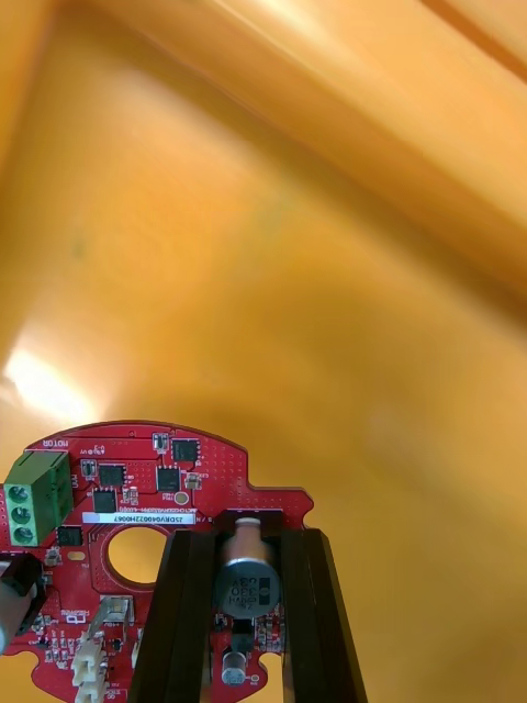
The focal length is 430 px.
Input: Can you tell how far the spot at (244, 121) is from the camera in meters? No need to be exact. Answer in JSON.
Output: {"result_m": 0.12}
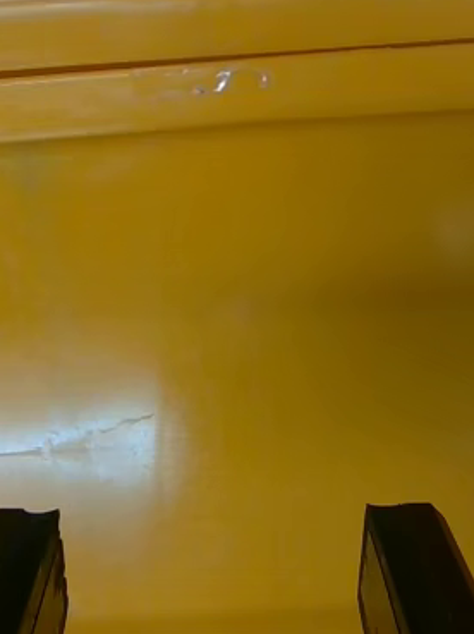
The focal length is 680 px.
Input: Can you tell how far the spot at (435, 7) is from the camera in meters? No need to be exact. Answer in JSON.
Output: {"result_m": 0.14}
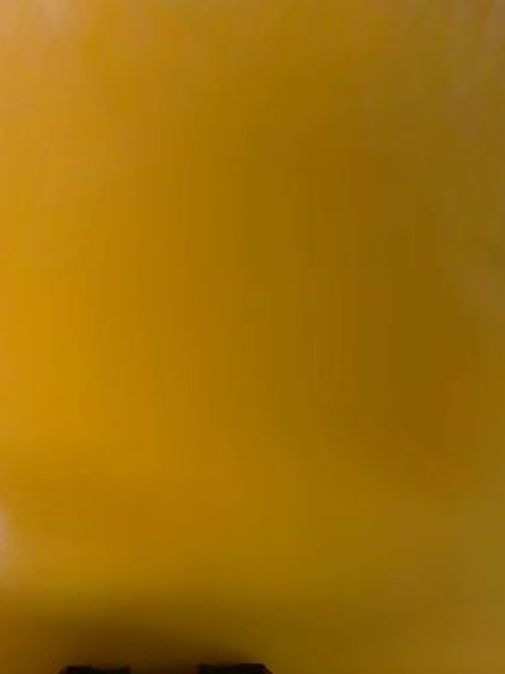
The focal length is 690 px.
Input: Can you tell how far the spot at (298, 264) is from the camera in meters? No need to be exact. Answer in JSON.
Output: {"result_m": 0.07}
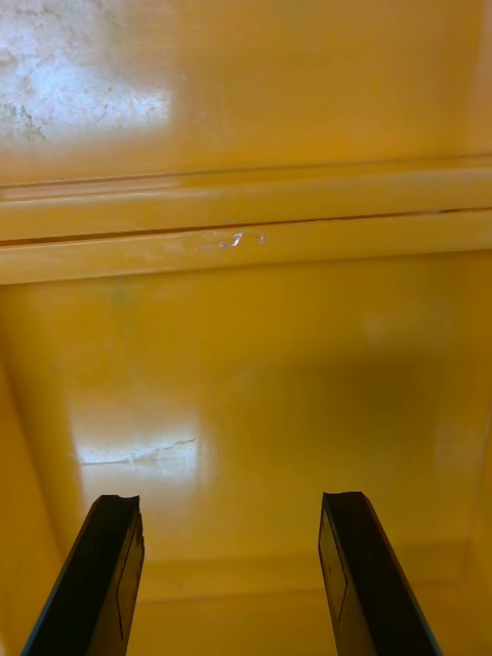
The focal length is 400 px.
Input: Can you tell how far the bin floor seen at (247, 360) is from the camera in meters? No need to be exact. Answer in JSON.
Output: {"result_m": 0.24}
